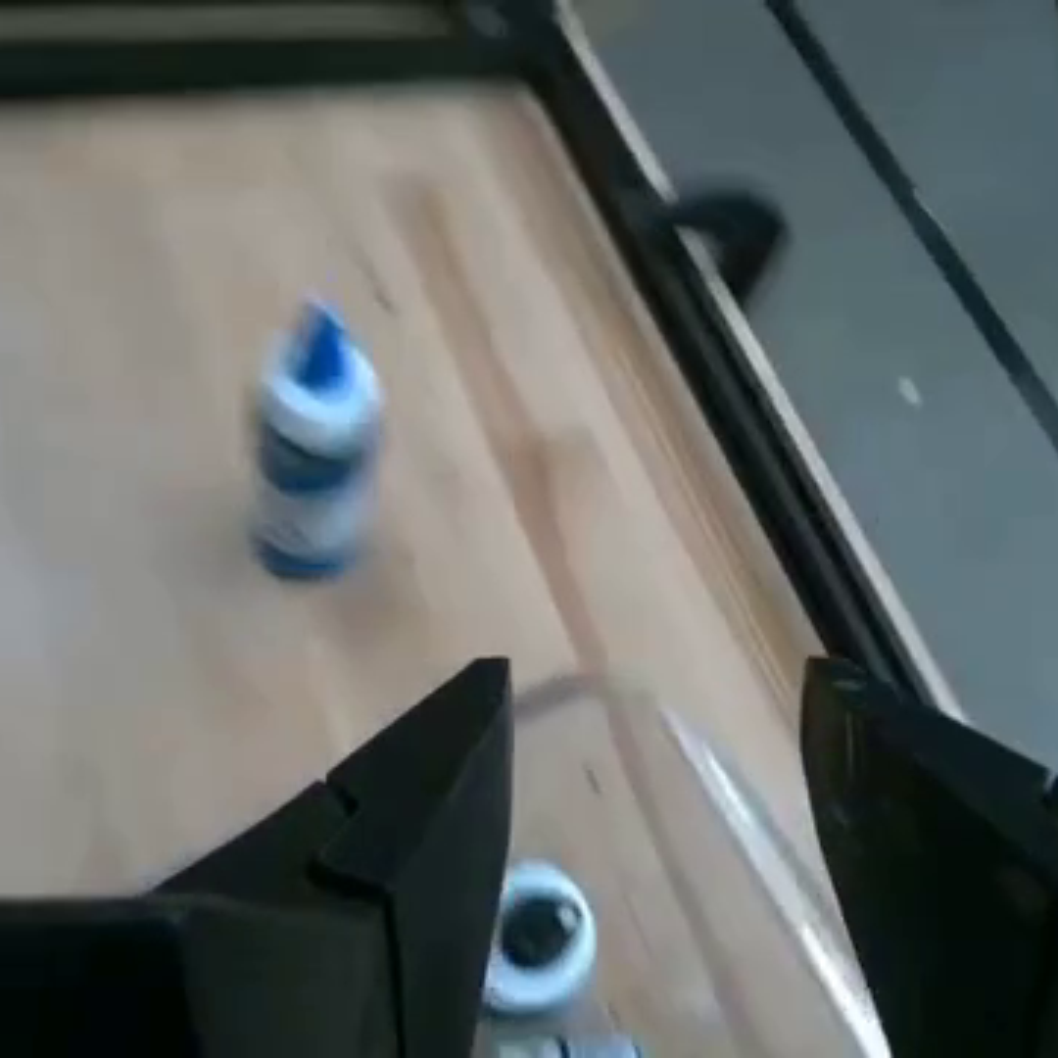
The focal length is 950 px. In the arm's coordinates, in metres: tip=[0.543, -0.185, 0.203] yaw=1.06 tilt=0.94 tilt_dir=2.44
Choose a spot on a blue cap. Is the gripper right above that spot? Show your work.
Blue cap: at (321, 339)
Going straight down, the gripper lands at: (444, 951)
Gap right in the image ≈ -0.054 m
Gap up in the image ≈ 0.121 m
Image right, in the arm's axes = (cos(yaw), sin(yaw)) = (cos(1.06), sin(1.06)) = (0.489, 0.872)
Image up, in the arm's axes = (-sin(yaw), cos(yaw)) = (-0.872, 0.489)
Move = gap right * image right + gap up * image up = -0.054 * (0.489, 0.872) + 0.121 * (-0.872, 0.489) = (-0.132, 0.012) m
New position = tip + move = (0.543, -0.185) + (-0.132, 0.012) = (0.411, -0.173) m
Length of the move = sqrt((-0.132)^2 + 0.012^2) = 0.133 m
Lined up (within 0.02 m)? 0.133 >= 0.02, so no
